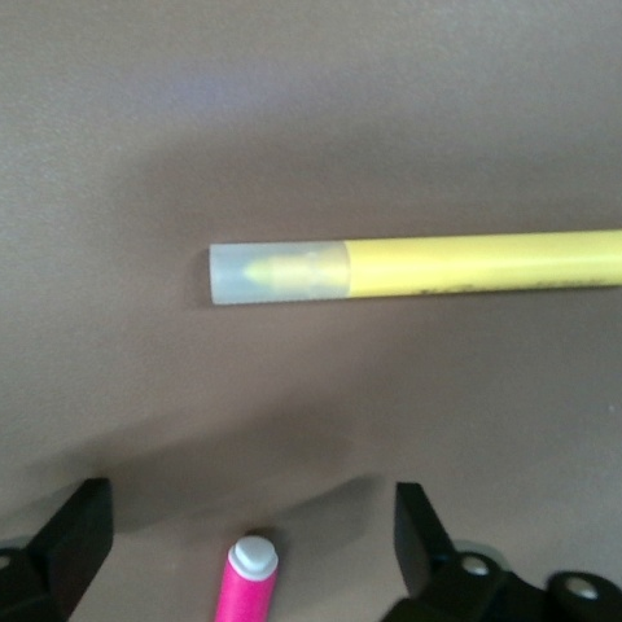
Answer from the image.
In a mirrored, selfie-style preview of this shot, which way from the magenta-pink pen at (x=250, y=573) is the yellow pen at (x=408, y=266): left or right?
left
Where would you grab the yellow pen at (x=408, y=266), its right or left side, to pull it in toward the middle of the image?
left
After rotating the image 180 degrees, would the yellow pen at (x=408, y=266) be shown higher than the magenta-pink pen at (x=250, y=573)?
no
